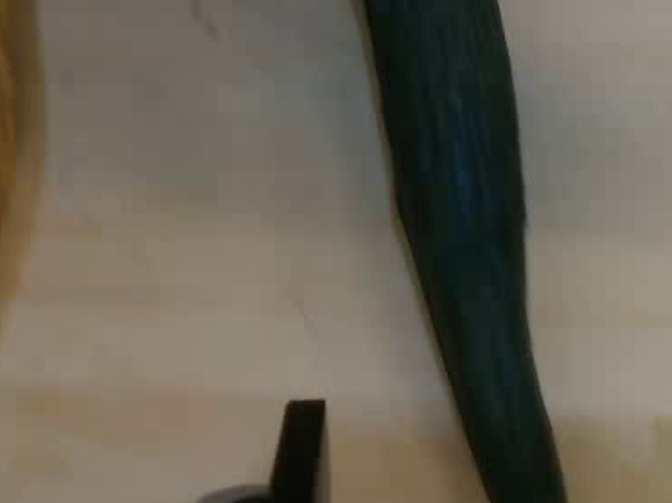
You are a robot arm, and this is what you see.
> Checking: how far is the point at (178,178) from my camera right now?
[A] 21.6 in [B] 12.0 in
B
> What depth does the camera see the point at (232,426) at?
[A] 23.4 in [B] 11.5 in [C] 5.7 in
B
> Is the point at (509,344) nearer the camera than the point at (185,87), or is it the reverse?
[A] the point at (185,87) [B] the point at (509,344)
B
> the depth at the point at (486,457)?
[A] 10.5 in [B] 17.0 in [C] 27.6 in
A
